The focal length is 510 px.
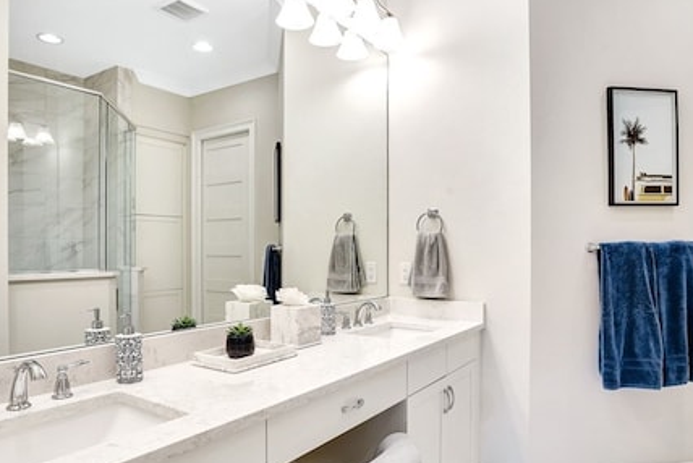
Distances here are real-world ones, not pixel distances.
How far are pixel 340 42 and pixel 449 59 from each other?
1.81 ft

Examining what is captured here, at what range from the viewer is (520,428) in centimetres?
229

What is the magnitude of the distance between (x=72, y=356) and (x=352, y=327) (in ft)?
4.06

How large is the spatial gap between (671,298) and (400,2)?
6.58 ft

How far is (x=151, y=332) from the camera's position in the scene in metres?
1.58

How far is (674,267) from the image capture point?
2319 mm

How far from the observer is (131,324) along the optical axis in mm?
1501

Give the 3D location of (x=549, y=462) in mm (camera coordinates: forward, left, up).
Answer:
(2294, -937, -1064)

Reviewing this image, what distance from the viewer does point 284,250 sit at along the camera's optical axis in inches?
83.3

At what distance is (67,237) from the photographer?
1353 mm

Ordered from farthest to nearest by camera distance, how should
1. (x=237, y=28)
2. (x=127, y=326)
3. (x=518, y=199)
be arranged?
(x=518, y=199), (x=237, y=28), (x=127, y=326)

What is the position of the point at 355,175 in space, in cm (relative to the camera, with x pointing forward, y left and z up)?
(255, -4, 28)

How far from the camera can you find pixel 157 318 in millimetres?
1613

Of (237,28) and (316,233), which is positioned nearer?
(237,28)

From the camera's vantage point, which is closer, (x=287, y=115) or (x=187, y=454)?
(x=187, y=454)

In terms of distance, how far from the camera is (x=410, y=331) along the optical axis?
2393 millimetres

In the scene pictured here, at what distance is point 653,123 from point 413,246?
1273 mm

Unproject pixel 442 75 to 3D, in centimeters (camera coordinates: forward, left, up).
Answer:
(258, -49, 79)

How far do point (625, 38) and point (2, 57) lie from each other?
8.22 feet

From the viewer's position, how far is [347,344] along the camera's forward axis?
196 cm

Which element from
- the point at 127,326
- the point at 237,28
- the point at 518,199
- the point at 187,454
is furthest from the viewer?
the point at 518,199

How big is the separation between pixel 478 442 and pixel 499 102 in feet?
5.27

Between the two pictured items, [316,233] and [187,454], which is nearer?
[187,454]
